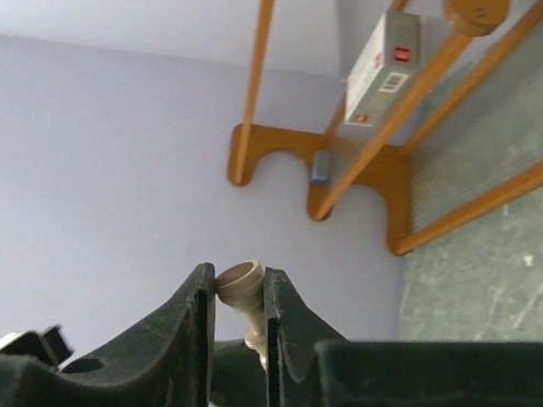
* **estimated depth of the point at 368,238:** 31.5 inches
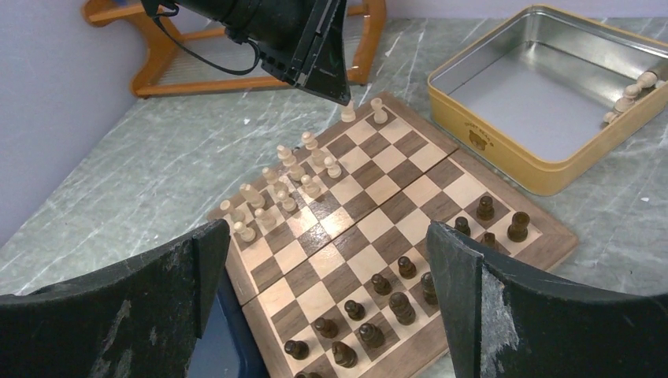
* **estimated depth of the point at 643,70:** 14.4 inches
